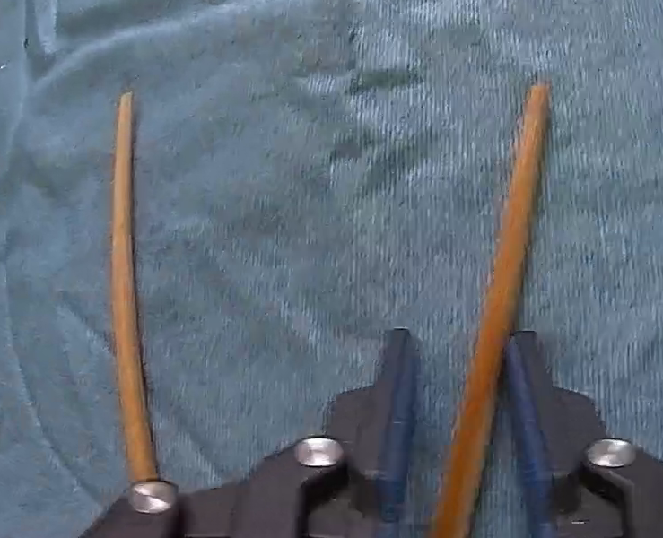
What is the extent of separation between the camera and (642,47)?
123 mm

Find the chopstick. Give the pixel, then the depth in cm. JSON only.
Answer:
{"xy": [501, 264], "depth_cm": 12.7}

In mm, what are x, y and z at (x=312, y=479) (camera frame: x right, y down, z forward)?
(-4, 31, 77)

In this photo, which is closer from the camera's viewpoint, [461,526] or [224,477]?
[461,526]

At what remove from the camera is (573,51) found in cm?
13.0

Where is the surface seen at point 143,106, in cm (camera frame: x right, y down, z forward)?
(-7.0, -5.6, 18.7)

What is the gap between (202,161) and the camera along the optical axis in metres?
0.171

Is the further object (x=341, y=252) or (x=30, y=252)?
(x=30, y=252)

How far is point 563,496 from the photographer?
0.066 meters

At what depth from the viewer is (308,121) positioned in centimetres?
15.8

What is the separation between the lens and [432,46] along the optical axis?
14.7 centimetres

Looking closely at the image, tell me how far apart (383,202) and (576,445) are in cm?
8.7

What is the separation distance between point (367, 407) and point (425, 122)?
0.082 m

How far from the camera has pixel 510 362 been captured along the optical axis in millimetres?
108

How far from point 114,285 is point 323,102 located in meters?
0.089

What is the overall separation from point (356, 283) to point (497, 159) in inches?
1.92

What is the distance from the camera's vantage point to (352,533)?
7.1 cm

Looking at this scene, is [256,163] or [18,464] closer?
[256,163]
